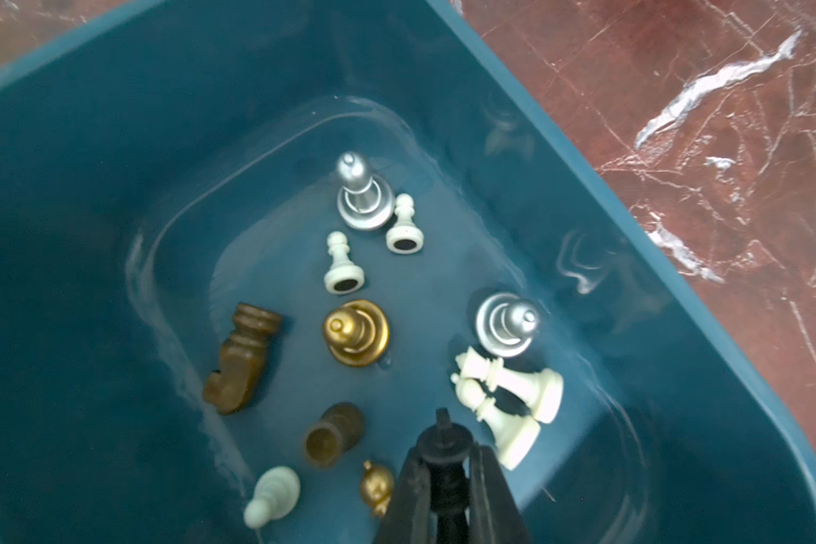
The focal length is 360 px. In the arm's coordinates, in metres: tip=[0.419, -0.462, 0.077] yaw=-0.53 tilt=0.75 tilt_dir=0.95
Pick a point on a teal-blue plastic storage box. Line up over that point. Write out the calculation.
Teal-blue plastic storage box: at (106, 62)
Where the gripper would land: (448, 459)
Offset right in the image ≈ -0.106 m
Offset up in the image ≈ 0.107 m
Image right, in the arm's axes = (cos(yaw), sin(yaw)) = (cos(-0.53), sin(-0.53)) = (0.863, -0.506)
Image up, in the arm's axes = (-sin(yaw), cos(yaw)) = (0.506, 0.863)
Move = offset right × image right + offset up × image up = -0.106 × (0.863, -0.506) + 0.107 × (0.506, 0.863) = (-0.037, 0.146) m
Goal = tip + move = (0.419, -0.462) + (-0.037, 0.146) = (0.382, -0.316) m
Distance to move = √((-0.037)² + 0.146²) = 0.151 m
Lined up to begin with (within 0.02 m)? 0.151 ≥ 0.02, so no
